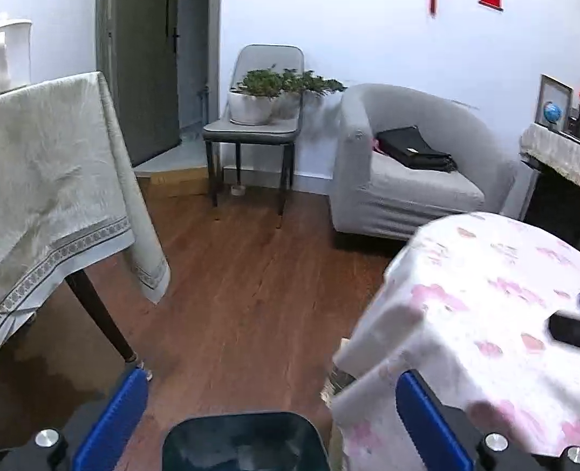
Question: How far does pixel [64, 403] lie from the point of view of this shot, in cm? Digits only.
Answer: 62.5

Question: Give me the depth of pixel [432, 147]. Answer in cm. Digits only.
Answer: 144.8

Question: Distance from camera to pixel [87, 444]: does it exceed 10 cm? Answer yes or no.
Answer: no

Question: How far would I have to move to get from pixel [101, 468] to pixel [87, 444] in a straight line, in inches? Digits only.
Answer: 0.4

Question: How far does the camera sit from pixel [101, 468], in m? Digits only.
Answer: 0.060

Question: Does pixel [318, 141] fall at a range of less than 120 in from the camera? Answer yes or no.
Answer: yes

